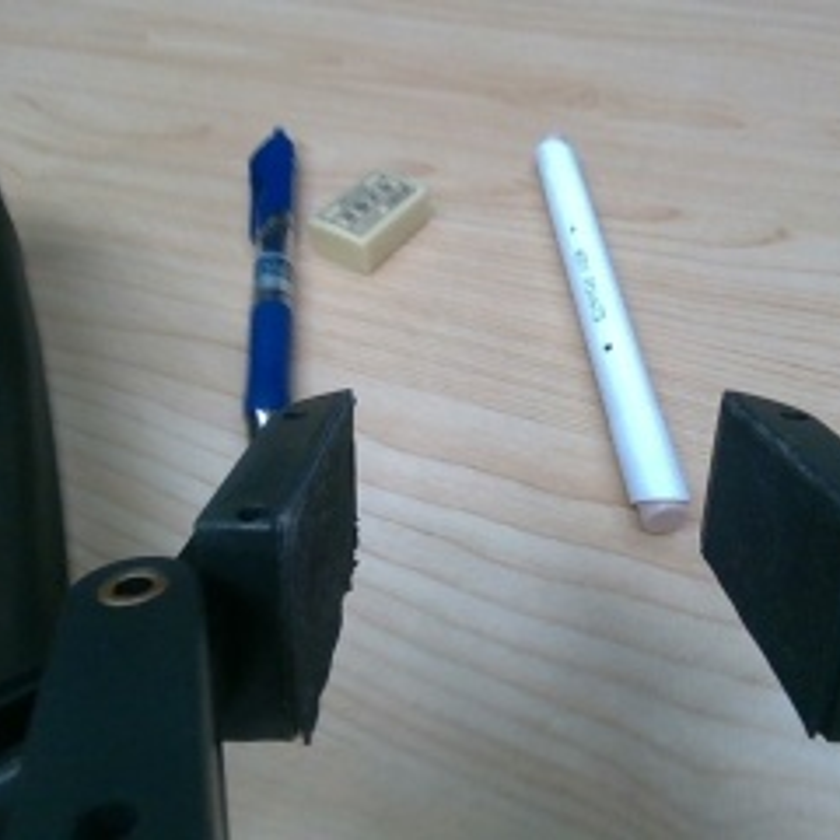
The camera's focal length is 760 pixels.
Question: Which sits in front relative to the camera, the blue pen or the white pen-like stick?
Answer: The white pen-like stick.

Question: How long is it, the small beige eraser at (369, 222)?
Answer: 0.035m.

